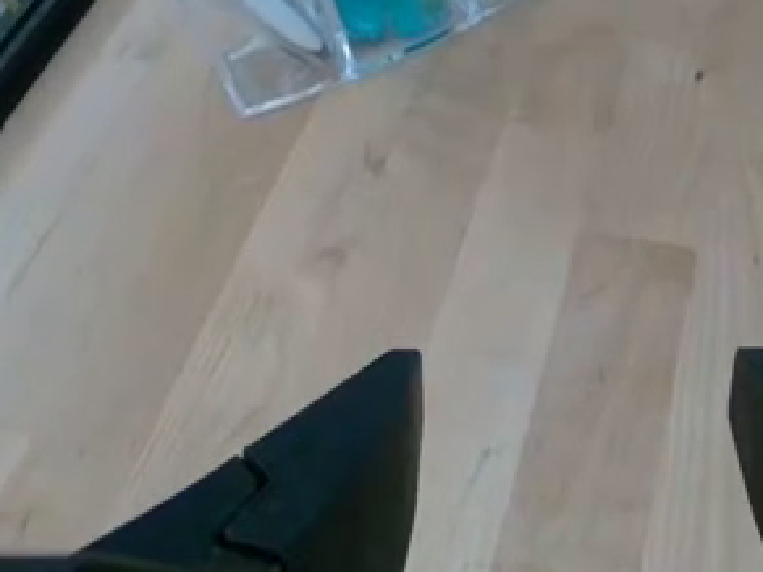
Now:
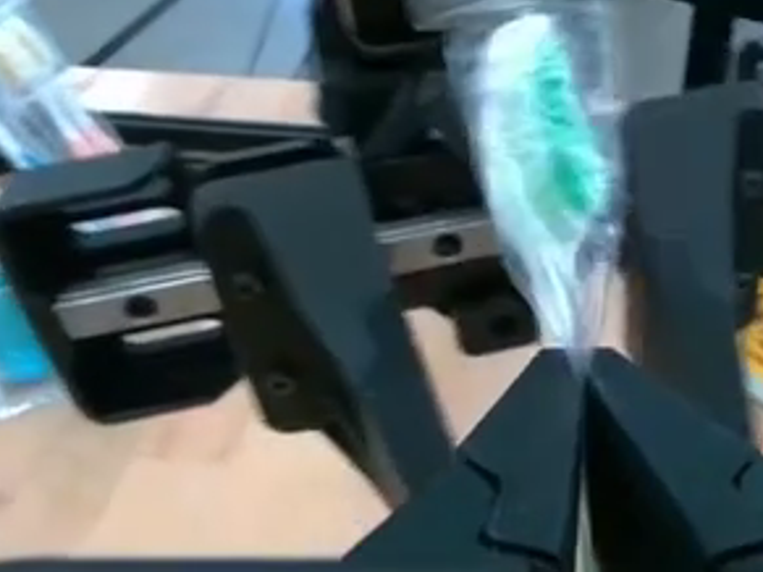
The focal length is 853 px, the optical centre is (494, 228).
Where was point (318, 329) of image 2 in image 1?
moved
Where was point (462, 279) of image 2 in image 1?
moved
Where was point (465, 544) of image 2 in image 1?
on the gripper
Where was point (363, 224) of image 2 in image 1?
moved
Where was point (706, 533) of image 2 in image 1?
on the gripper
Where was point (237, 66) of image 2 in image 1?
out of view
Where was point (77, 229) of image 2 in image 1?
moved
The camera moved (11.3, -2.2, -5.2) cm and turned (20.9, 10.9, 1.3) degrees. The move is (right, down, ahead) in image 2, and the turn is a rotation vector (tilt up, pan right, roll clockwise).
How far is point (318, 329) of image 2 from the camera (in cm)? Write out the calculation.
Match in image 1: it moved, so can't triangulate
Estimated depth: about 13.4 cm
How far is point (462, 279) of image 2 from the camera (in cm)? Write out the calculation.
Match in image 1: it moved, so can't triangulate
Estimated depth: about 18.3 cm
